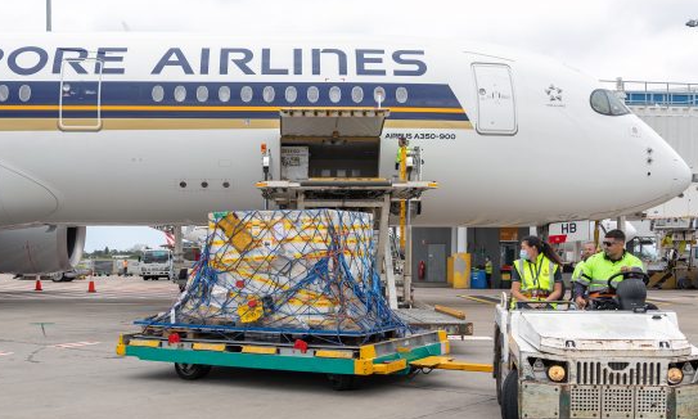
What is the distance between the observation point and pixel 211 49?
1725 centimetres

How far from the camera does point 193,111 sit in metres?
16.8

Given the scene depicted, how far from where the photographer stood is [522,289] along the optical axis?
9.39 metres

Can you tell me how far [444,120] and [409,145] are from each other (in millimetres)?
869

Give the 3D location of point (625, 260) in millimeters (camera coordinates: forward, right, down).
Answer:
(8143, 2640, 485)

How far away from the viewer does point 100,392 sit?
27.2 ft

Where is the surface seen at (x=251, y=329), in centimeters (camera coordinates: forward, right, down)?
(890, -101, 124)

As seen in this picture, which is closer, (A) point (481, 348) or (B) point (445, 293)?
(A) point (481, 348)

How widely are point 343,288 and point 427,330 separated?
1794mm

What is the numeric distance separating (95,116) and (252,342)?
944 cm

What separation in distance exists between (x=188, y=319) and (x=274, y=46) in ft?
29.9

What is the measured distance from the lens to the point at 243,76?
55.4ft

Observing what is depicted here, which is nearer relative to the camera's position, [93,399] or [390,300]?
[93,399]

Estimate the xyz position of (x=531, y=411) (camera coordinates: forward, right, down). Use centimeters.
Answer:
(612, 131, 145)

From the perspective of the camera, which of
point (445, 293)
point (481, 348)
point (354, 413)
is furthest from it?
point (445, 293)

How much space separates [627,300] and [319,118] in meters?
9.17

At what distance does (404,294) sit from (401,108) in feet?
13.4

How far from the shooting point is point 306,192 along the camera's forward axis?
1534cm

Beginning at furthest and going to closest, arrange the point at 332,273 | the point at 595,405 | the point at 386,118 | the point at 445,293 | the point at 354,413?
the point at 445,293
the point at 386,118
the point at 332,273
the point at 354,413
the point at 595,405

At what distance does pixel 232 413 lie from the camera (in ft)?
24.2

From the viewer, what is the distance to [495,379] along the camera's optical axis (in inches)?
331

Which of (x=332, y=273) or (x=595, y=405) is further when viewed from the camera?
(x=332, y=273)

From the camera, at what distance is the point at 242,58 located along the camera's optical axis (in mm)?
17110
